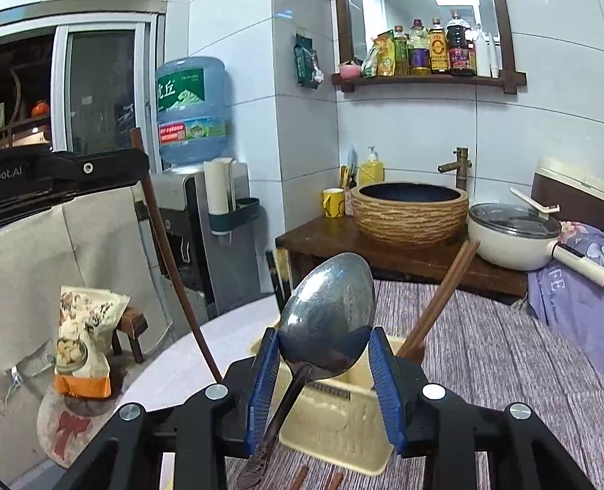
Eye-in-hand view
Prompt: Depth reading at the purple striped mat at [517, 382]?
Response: 32.0 centimetres

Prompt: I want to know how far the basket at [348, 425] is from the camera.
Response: 22.7 centimetres

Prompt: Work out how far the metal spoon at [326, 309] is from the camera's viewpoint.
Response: 11.8 centimetres

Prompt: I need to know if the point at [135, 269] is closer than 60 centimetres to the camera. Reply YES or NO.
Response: NO

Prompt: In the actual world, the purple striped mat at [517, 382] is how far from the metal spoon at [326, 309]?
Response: 40.7 centimetres

